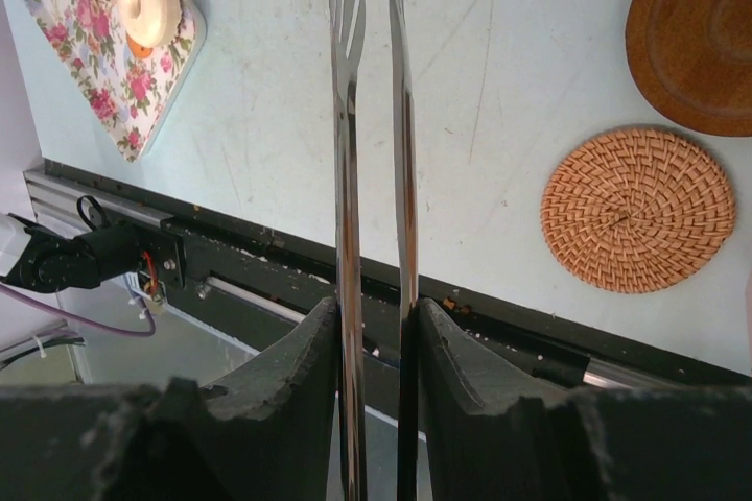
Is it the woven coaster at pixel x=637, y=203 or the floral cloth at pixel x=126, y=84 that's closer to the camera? the woven coaster
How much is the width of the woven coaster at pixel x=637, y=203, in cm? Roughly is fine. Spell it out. ten centimetres
